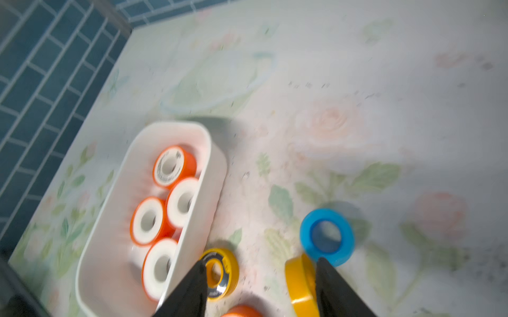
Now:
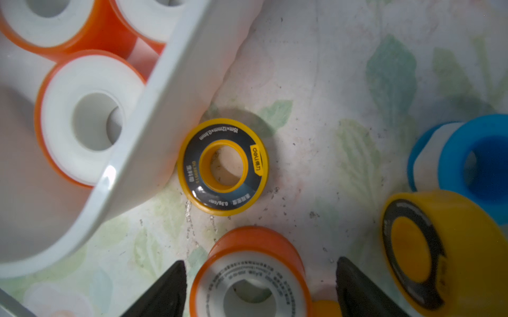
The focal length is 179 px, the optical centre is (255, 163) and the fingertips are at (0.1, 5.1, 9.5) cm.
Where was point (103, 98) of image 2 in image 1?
[164, 257]
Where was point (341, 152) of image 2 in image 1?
[270, 246]
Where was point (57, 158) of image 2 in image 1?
[147, 290]
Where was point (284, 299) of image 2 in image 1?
out of view
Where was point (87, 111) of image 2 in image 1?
[159, 264]
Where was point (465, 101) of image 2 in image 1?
[316, 200]
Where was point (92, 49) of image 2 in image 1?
[161, 238]
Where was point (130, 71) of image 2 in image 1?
[172, 242]
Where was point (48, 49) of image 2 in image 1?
[147, 243]
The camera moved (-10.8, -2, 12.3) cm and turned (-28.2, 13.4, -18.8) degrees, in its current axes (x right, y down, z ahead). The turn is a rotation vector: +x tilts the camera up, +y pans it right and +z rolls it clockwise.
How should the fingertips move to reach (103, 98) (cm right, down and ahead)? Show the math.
Match in image 1: (164, 257)
Lens distortion: small, but non-square pixels can throw off triangulation
Depth ≈ 10.5 cm
Right of the camera ≈ -9.0 cm
Down from the camera ≈ -3.6 cm
From the fingertips = (right, down, depth) - fingertips = (-9.0, -3.6, 10.5) - (0.1, 5.1, 9.5) = (-9.1, -8.7, 1.0) cm
If I closed now, would that point be between the fingertips? no
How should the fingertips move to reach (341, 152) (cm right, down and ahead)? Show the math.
Match in image 1: (270, 246)
Lens distortion: small
Corrected for the turn = (270, 246) rotated by (28.2, -13.4, 18.8) degrees = (217, 148)
Shift in x = 217 - 341 = -124 px
Pixels from centre = 217 - 255 = -38 px
Depth = (focal length × move right - pixels from centre × move ahead) / shift = (179 × (-10.8) - (-38) × 12.3) / (-124) = (-1933.2 - (-467.4)) / (-124) = -1465.8 / (-124) = 11.8 cm
Right of the camera = (x - centre x) × depth / focal length = (341 - 255) × 11.8 / 179 = 5.7 cm
Down from the camera = (y - centre y) × depth / focal length = (152 - 163) × 11.8 / 179 = -0.7 cm
From the fingertips = (right, down, depth) - fingertips = (5.7, -0.7, 11.8) - (0.1, 5.1, 9.5) = (5.6, -5.8, 2.3) cm
If I closed now, would that point be between the fingertips? no
